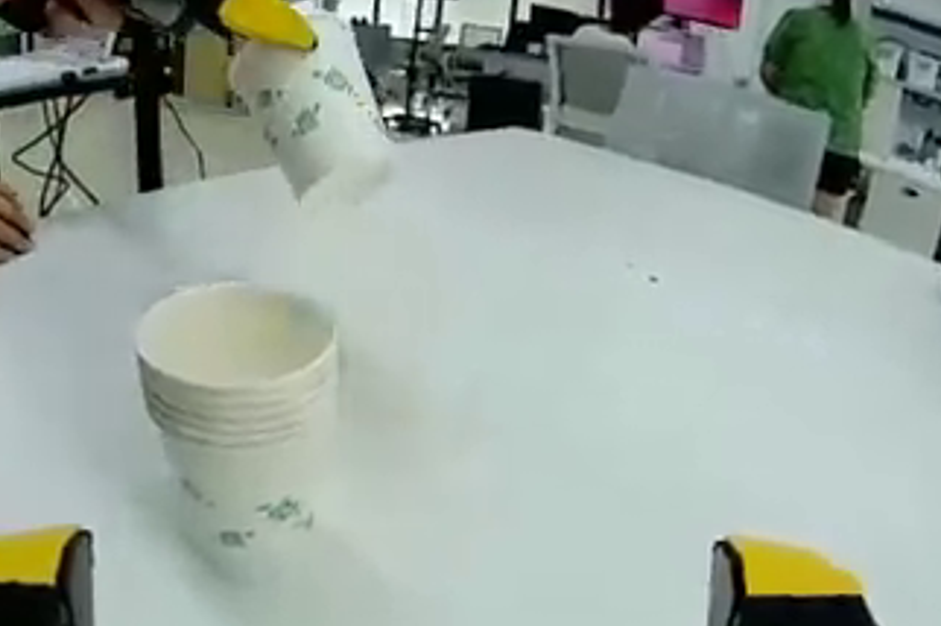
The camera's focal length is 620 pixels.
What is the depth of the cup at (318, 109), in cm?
30.4
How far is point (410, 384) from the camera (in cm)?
37.8
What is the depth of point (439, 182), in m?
0.830
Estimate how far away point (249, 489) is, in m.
0.206
